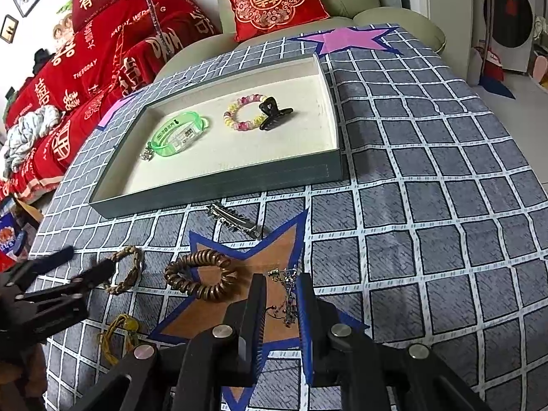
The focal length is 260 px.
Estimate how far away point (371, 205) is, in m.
0.191
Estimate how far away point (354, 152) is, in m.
0.225
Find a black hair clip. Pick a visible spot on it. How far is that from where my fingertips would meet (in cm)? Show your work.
Where the fingertips would meet: pixel (281, 288), depth ≈ 12.9 cm
Black hair clip: pixel (268, 107), depth ≈ 26.7 cm
Forward = object depth − fingertip depth = 26.7 − 12.9 = 13.8 cm
Right of the fingertips ≈ -1.3 cm
Down from the fingertips ≈ -16.0 cm
Total distance = √(forward² + right² + down²) = √(13.8² + (-1.3)² + (-16.0)²) = 21.2 cm
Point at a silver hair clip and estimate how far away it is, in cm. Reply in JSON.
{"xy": [236, 221], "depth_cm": 21.3}
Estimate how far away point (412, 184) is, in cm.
19.0
